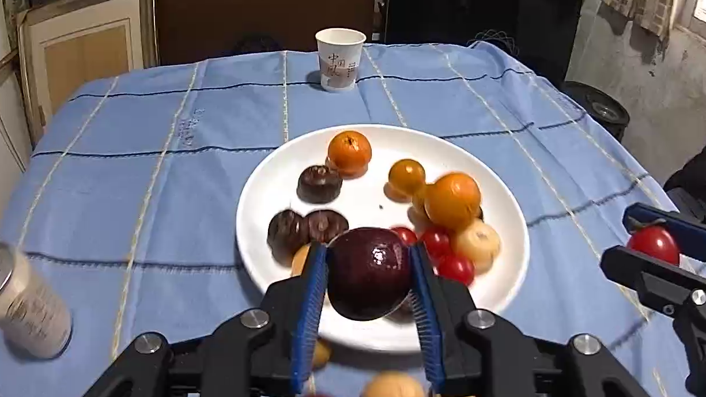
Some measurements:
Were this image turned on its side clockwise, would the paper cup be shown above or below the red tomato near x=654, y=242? above
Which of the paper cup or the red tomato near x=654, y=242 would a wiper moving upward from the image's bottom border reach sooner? the red tomato
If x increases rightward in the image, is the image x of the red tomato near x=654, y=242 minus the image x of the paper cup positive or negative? positive
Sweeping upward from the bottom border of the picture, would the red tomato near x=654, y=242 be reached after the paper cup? no
